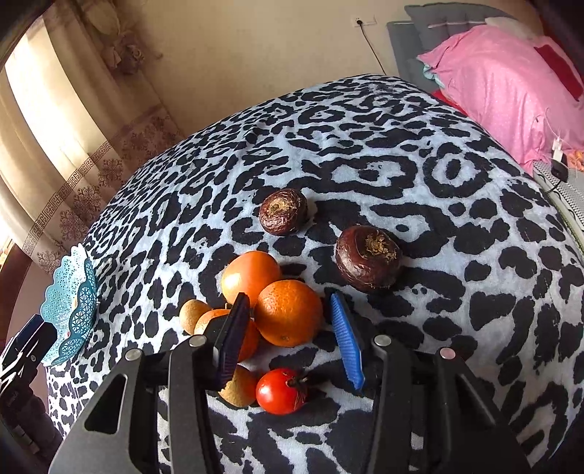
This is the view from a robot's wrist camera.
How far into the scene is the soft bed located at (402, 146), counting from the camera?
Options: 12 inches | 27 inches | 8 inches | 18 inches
8 inches
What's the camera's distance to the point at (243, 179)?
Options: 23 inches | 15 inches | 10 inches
10 inches
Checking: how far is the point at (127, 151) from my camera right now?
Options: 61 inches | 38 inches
38 inches
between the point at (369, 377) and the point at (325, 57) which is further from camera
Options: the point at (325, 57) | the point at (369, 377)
the point at (325, 57)
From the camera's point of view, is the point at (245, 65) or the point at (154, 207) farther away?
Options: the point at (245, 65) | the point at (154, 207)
the point at (245, 65)
